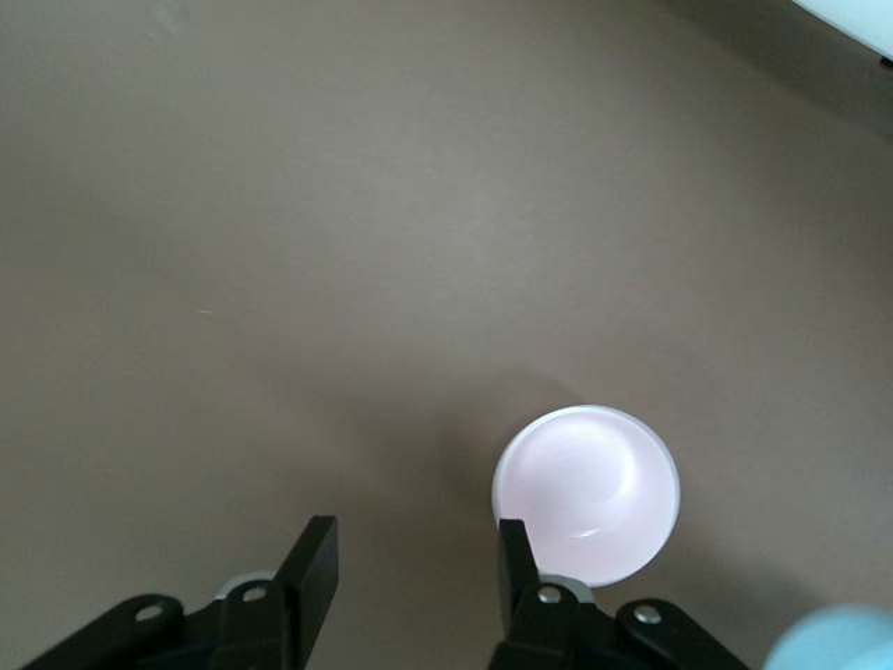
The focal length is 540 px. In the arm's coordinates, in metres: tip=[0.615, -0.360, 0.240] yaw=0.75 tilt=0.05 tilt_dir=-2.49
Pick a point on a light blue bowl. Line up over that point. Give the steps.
Light blue bowl: at (844, 635)
Where the gripper would land: (453, 397)
Error right in the picture ≈ 0.287 m
Error up in the picture ≈ -0.181 m
Picture right, in the arm's axes = (cos(yaw), sin(yaw)) = (cos(0.75), sin(0.75)) = (0.732, 0.682)
Picture up, in the arm's axes = (-sin(yaw), cos(yaw)) = (-0.682, 0.732)
Move = error right × picture right + error up × picture up = 0.287 × (0.732, 0.682) + (-0.181) × (-0.682, 0.732) = (0.334, 0.063) m
New position = tip + move = (0.615, -0.360) + (0.334, 0.063) = (0.949, -0.297) m
Distance to move = √(0.334² + 0.063²) = 0.340 m
Already lined up (within 0.02 m)? 0.340 ≥ 0.02, so no
